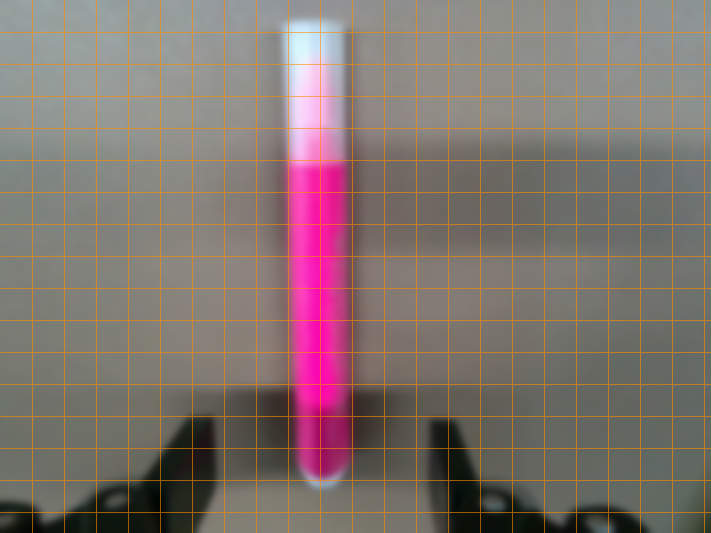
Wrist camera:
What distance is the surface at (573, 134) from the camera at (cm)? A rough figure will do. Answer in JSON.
{"value_cm": 15}
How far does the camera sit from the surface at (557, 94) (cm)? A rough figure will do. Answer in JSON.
{"value_cm": 15}
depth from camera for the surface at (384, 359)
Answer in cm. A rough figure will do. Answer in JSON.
{"value_cm": 17}
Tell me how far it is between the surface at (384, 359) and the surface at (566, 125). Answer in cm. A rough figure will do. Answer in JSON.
{"value_cm": 9}
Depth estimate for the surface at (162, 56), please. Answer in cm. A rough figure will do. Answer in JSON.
{"value_cm": 15}
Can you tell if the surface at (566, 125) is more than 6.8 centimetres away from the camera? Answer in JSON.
{"value": true}
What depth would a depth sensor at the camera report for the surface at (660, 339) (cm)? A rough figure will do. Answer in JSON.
{"value_cm": 17}
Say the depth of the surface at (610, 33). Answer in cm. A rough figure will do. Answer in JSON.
{"value_cm": 15}
